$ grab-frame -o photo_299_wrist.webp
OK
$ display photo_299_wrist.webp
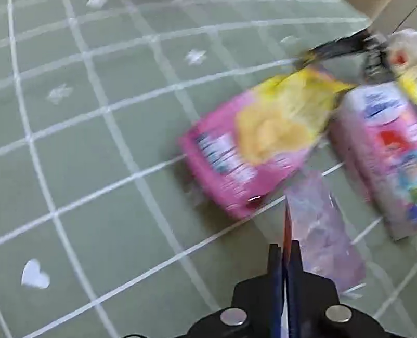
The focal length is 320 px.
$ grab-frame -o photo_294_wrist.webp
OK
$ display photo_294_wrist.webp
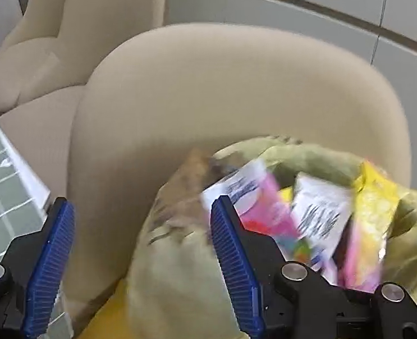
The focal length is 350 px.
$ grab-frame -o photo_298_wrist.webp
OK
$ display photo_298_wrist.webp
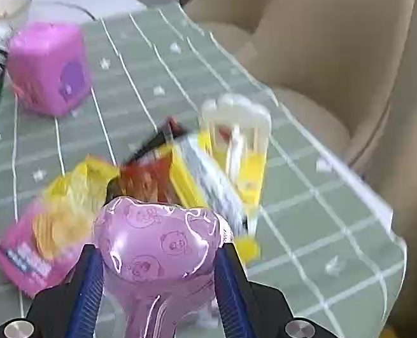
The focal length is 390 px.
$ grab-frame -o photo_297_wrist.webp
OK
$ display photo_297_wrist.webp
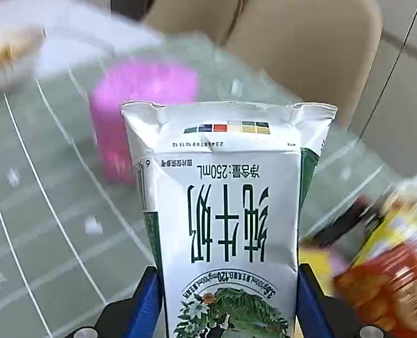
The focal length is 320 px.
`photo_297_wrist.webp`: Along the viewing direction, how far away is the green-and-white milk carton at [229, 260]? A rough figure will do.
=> Approx. 110 millimeters.
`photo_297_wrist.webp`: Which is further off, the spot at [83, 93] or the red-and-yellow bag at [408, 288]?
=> The spot at [83, 93].
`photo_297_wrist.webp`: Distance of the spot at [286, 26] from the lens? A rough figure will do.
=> Approx. 825 millimeters.
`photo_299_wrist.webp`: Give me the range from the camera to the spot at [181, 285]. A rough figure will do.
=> Approx. 149 millimeters.
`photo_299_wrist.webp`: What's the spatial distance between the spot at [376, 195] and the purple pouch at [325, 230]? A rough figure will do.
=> Approx. 82 millimeters.
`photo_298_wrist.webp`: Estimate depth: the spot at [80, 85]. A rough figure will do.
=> Approx. 433 millimeters.
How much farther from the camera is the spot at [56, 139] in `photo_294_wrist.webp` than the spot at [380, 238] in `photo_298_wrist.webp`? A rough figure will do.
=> 602 millimeters.
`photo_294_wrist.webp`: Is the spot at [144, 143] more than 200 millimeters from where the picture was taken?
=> Yes.
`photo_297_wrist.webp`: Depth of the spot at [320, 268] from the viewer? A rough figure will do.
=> Approx. 237 millimeters.
